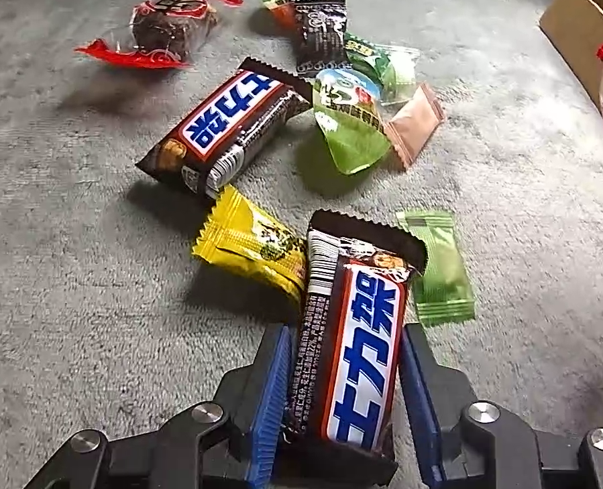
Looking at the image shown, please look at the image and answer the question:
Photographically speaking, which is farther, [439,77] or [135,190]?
[439,77]

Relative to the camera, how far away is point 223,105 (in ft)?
0.488

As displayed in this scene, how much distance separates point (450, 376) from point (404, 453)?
0.045 meters

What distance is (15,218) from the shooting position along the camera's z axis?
0.431 feet

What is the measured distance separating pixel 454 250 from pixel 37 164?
0.175 meters

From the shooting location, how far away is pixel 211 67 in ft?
0.608

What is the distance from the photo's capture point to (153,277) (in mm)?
133

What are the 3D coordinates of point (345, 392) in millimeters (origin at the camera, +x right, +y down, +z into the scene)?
(11, 39, 105)

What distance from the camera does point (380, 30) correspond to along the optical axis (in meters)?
0.229

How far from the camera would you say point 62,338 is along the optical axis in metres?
0.117

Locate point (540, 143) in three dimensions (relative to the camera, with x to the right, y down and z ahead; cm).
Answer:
(13.9, -5.9, 20.8)

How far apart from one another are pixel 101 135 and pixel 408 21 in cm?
20.7

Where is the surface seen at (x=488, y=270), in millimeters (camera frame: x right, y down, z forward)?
(77, 11, 158)

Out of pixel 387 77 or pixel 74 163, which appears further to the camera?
pixel 387 77

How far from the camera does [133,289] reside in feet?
0.425

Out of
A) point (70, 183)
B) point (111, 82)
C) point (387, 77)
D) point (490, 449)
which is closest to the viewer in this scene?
point (490, 449)

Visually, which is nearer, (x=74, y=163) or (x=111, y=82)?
(x=74, y=163)

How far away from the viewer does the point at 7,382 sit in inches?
4.13

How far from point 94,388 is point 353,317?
3.26 inches

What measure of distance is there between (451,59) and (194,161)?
18.4 cm

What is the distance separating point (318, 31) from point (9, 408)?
0.213 meters

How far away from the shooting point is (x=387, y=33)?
0.752 ft

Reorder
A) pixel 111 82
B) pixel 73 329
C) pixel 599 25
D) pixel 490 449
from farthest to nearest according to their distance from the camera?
pixel 599 25 > pixel 111 82 > pixel 73 329 > pixel 490 449
